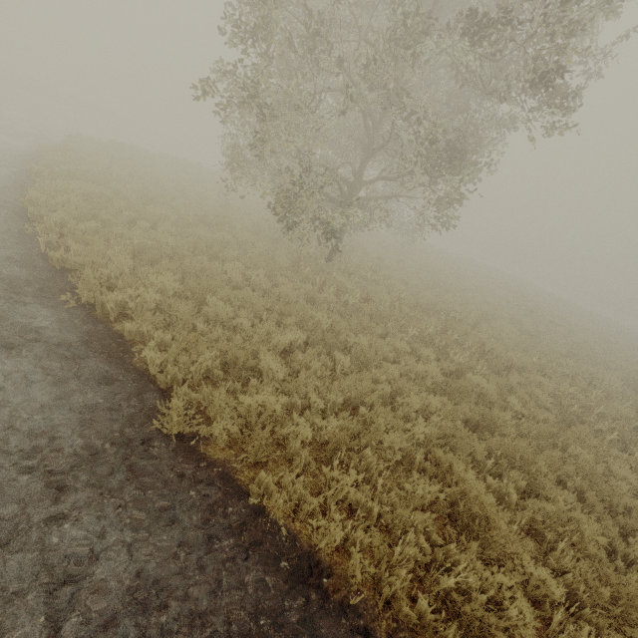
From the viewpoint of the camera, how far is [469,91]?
41.4ft

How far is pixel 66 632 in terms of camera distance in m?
2.46

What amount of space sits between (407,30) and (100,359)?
9.49 m

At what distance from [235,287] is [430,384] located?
18.2 ft

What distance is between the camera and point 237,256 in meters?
11.1

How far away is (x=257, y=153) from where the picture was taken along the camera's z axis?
13570 mm

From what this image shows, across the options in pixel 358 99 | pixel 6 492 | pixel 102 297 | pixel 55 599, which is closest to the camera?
pixel 55 599

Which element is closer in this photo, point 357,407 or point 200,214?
point 357,407

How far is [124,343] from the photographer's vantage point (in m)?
5.40

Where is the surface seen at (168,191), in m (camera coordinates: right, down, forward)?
(-7.22, -6.12, 15.35)

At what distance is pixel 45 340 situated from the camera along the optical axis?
489 centimetres

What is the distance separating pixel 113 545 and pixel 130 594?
472 mm

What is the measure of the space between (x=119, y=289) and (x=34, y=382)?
263cm

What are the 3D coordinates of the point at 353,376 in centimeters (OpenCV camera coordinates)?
(68, 113, 627)

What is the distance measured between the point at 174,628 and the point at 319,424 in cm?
272

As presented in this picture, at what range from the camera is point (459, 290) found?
1852 cm

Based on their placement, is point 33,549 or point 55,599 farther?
point 33,549

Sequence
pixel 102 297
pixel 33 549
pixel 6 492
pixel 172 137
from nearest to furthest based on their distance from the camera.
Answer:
pixel 33 549 < pixel 6 492 < pixel 102 297 < pixel 172 137

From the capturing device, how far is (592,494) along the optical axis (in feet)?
18.7

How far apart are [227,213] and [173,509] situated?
1375 cm

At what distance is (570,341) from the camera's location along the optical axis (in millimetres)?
16281

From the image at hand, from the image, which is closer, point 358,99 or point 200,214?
point 358,99

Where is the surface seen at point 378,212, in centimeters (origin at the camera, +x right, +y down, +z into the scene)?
(299, -535, 1606)
